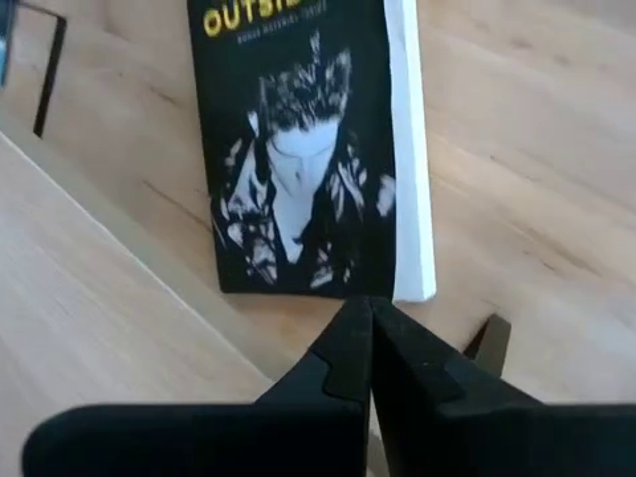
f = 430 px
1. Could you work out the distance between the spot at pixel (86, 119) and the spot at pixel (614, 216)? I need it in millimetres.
Best guess: 374 millimetres.
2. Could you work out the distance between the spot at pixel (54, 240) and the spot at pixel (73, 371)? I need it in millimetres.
Best guess: 47 millimetres.
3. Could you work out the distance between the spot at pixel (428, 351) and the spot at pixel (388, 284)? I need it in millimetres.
Best guess: 144 millimetres.
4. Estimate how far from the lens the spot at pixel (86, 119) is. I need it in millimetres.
The depth is 355 millimetres.
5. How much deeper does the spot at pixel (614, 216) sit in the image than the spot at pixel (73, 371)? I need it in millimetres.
Estimated 35 millimetres.
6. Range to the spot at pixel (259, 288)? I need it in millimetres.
Somewhere near 269 millimetres.
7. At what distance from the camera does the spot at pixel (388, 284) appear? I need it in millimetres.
The depth is 216 millimetres.
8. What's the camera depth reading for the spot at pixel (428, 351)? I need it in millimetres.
Approximately 73 millimetres.
